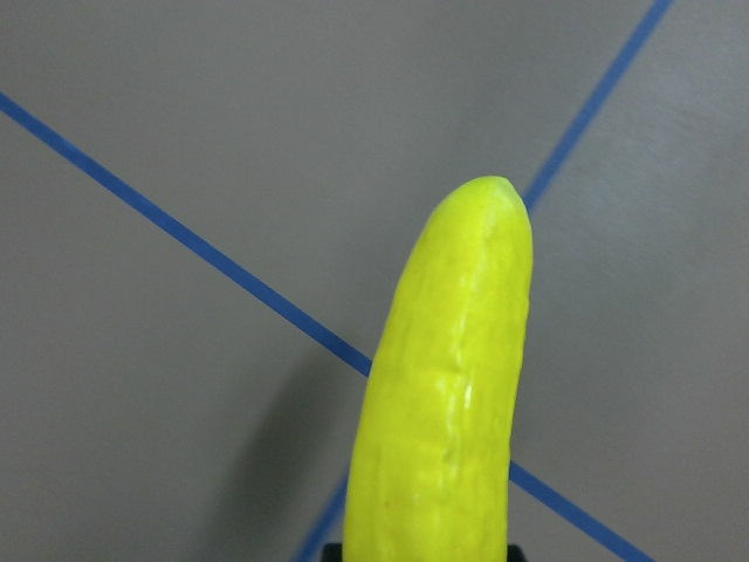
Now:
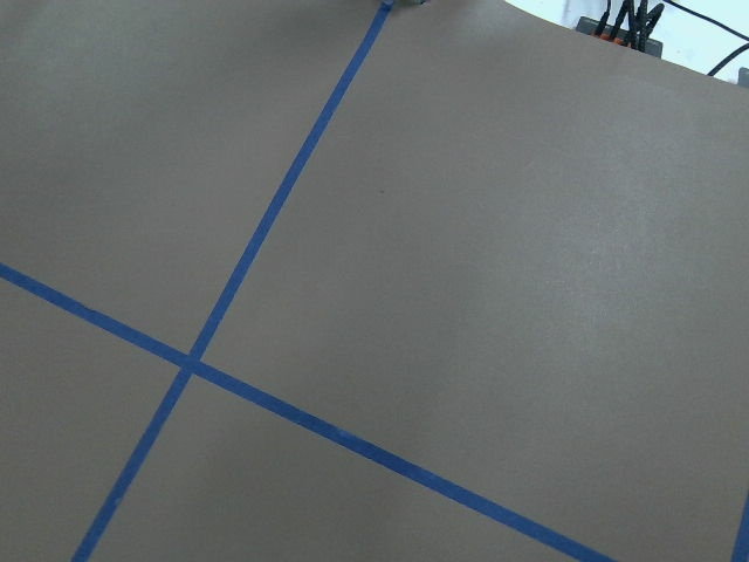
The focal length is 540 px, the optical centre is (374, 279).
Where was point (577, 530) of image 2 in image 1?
[258, 265]
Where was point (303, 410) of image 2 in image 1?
[21, 103]
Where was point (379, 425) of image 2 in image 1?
[92, 131]
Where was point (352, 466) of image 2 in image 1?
[54, 165]
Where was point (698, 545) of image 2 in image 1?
[375, 302]
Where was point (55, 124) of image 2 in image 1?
out of view
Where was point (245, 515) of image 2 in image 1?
out of view
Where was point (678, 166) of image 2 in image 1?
out of view
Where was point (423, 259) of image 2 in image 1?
out of view
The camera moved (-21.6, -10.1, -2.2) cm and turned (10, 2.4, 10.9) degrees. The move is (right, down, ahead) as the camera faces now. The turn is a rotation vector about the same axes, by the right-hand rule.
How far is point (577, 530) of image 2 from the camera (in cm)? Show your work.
In image 1: (258, 265)
Lens distortion: small
With the camera's turn undone = (258, 265) rotated by (-10, -2.4, -10.9) degrees = (241, 385)
Disparity in x = 241 − 577 = -336 px
Pixels from centre = 241 − 374 = -133 px
Depth = (focal length × move right − pixels from centre × move ahead) / disparity = (540 × (-21.6) − (-133) × (-2.2)) / (-336) = (-11664 − 292.6) / (-336) = -11956.6 / (-336) = 35.6 cm
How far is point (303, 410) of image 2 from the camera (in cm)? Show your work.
In image 1: (21, 103)
Lens distortion: small
With the camera's turn undone = (21, 103) rotated by (-10, -2.4, -10.9) degrees = (-19, 269)
Disparity in x = -19 − 303 = -322 px
Pixels from centre = -19 − 374 = -393 px
Depth = (focal length × move right − pixels from centre × move ahead) / disparity = (540 × (-21.6) − (-393) × (-2.2)) / (-322) = (-11664 − 864.6) / (-322) = -12528.6 / (-322) = 38.9 cm
